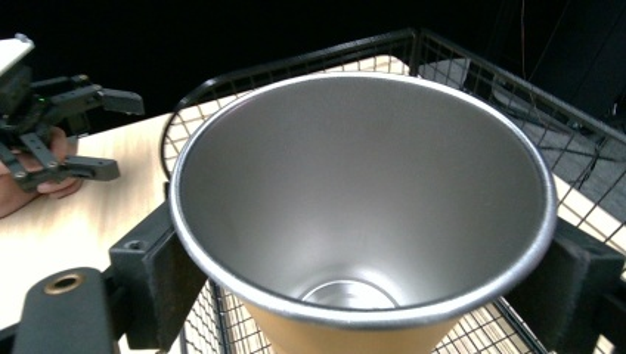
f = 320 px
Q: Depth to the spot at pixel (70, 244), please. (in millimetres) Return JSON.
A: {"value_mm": 325}
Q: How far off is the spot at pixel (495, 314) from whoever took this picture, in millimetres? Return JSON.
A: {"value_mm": 240}
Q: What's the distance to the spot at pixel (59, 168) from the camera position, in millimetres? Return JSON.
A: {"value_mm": 284}
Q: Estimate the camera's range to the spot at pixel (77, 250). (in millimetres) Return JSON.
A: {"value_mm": 319}
